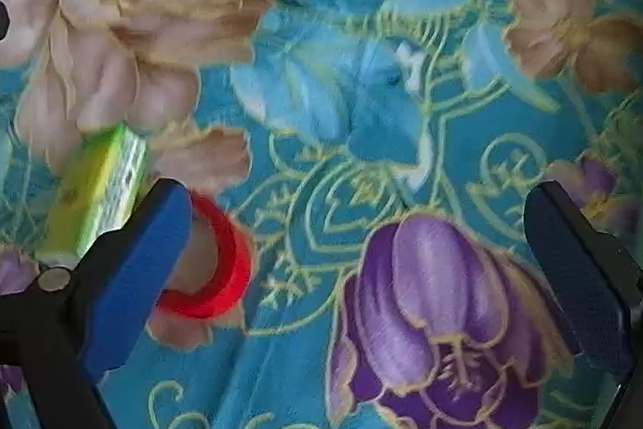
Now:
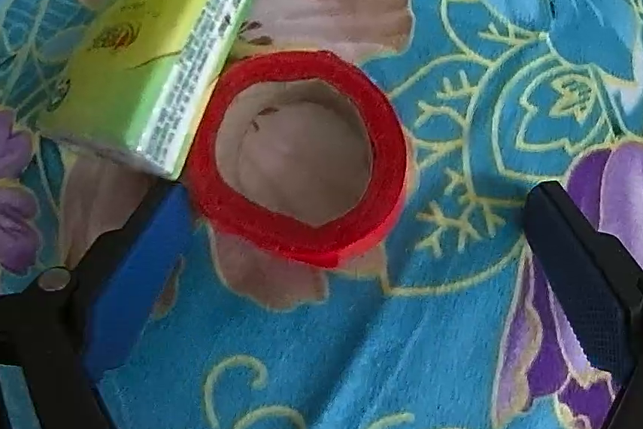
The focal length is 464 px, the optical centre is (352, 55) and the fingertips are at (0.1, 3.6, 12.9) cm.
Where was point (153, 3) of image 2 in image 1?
[86, 173]
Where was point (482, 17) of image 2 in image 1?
[297, 144]
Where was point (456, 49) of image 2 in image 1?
[279, 171]
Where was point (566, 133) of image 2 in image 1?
[362, 215]
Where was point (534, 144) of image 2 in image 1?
[338, 226]
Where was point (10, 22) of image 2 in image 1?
[7, 188]
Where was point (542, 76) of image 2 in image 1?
[343, 177]
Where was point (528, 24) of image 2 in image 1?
[331, 142]
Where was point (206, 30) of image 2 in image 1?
[116, 184]
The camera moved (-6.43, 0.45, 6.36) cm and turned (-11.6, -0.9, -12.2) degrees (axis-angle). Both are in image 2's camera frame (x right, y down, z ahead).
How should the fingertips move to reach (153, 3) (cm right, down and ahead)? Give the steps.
Same point in image 1: (86, 173)
Lens distortion: too large to triangulate
Depth ≈ 11.2 cm
Right of the camera ≈ -5.2 cm
Down from the camera ≈ -1.3 cm
From the fingertips = (right, down, depth) - fingertips = (-5.2, -1.3, 11.2) - (0.1, 3.6, 12.9) = (-5.3, -4.9, -1.7) cm
If I closed now, would that point be between the fingertips? no
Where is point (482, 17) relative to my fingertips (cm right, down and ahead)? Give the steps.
Same point in image 1: (297, 144)
Lens distortion: small
With the camera's turn undone = (297, 144) rotated by (11.6, 0.9, 12.2) degrees = (298, 37)
Parallax in x = 298 - 482 = -184 px
Pixels from centre = 298 - 352 = -54 px
Depth = (focal length · move right - pixels from centre · move ahead) / parallax = (464 · (-6.43) - (-54) · 6.36) / (-184) = (-2983.52 - (-343.44)) / (-184) = -2640.08 / (-184) = 14.3 cm
Right of the camera = (x - centre x) · depth / focal length = (482 - 352) · 14.3 / 464 = 4.0 cm
Down from the camera = (y - centre y) · depth / focal length = (17 - 55) · 14.3 / 464 = -1.2 cm
From the fingertips = (right, down, depth) - fingertips = (4.0, -1.2, 14.3) - (0.1, 3.6, 12.9) = (3.9, -4.8, 1.4) cm
If I closed now, would that point be between the fingertips? no
